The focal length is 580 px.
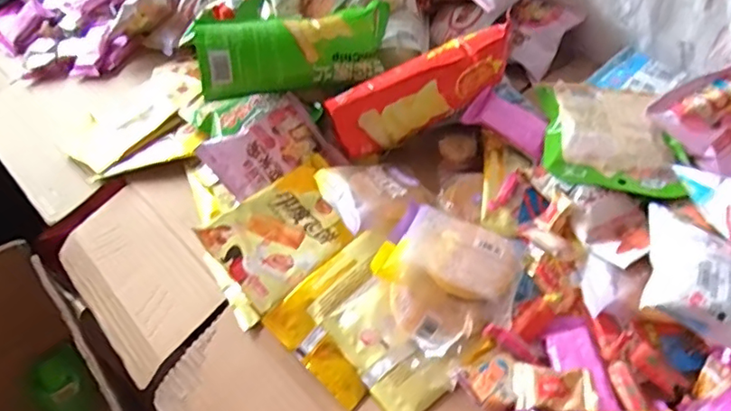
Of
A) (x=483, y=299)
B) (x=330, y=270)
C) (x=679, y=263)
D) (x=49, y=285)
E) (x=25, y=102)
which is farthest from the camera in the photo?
(x=25, y=102)

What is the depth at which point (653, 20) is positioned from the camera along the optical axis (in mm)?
639

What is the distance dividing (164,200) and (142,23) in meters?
0.332

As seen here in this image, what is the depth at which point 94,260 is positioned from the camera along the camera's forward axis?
61.9 cm

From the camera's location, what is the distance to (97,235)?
64.1 cm

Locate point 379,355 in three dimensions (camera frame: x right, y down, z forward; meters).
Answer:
(0.011, 0.119, 0.462)

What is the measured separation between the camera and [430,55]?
0.583 metres

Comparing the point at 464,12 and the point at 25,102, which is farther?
the point at 25,102

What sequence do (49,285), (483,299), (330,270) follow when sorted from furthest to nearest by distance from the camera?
(49,285) > (330,270) > (483,299)

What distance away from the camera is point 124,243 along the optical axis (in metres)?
0.620

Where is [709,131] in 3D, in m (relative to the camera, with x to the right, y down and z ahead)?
(0.303, -0.065, 0.511)

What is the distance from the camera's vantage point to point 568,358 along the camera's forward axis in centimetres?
44.0

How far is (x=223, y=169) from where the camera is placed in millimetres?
583

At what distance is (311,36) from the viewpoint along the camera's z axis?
594mm

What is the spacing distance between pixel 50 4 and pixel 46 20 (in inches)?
2.62

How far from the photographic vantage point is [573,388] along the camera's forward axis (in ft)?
1.382

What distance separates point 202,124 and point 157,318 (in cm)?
23.5

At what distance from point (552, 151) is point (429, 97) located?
13.0 cm

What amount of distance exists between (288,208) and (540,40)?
38.5 cm

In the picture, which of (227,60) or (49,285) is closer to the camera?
(227,60)

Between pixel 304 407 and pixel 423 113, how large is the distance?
0.299m

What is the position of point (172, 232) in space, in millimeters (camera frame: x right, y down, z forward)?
(-203, 28, 609)

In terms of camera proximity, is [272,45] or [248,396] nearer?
[248,396]
